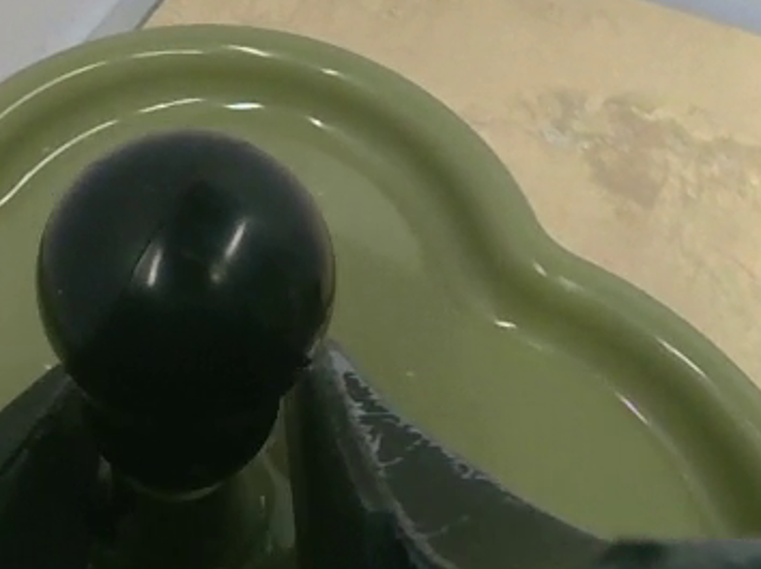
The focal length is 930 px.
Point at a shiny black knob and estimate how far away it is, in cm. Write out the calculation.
Location: (183, 271)
Endpoints: (63, 364), (330, 240)
Size in pixels = sqrt((330 - 63)^2 + (364 - 240)^2) = 294 px
Physical size: about 3.1 cm
Depth = focal length * physical size / size in pixels = 930 * 3.1 / 294 = 9.8 cm
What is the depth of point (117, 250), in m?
0.091
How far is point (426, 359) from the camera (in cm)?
16.0
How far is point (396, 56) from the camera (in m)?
0.568
